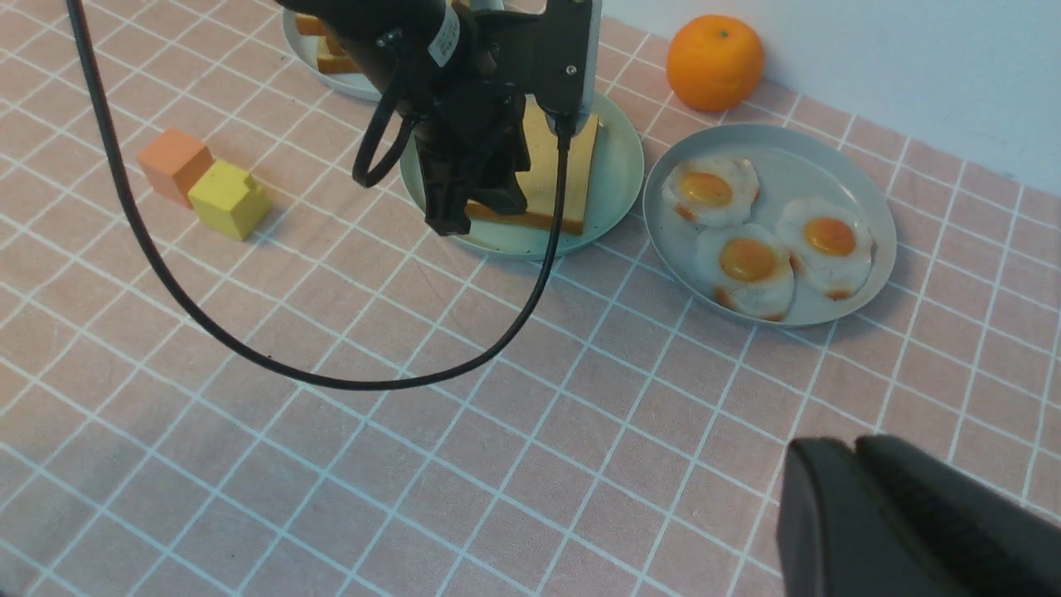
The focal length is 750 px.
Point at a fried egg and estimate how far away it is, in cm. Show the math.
Pixel: (823, 233)
Opposite edges: (789, 203), (864, 283)
Size in the image = √((864 - 789)² + (283 - 203)²) = 110 px
Real size ≈ 8.3 cm
Distance from the camera = focal length · real size / size in the image = 750 · 8.3 / 110 = 56.6 cm
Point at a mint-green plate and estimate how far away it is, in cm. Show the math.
Pixel: (801, 167)
Opposite edges: (646, 225), (894, 225)
Size in the image = 894 - 646 = 248 px
Real size ≈ 18.8 cm
Distance from the camera = focal length · real size / size in the image = 750 · 18.8 / 248 = 56.9 cm
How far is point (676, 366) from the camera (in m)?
0.510
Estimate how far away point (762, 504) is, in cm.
46.4
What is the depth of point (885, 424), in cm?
49.8
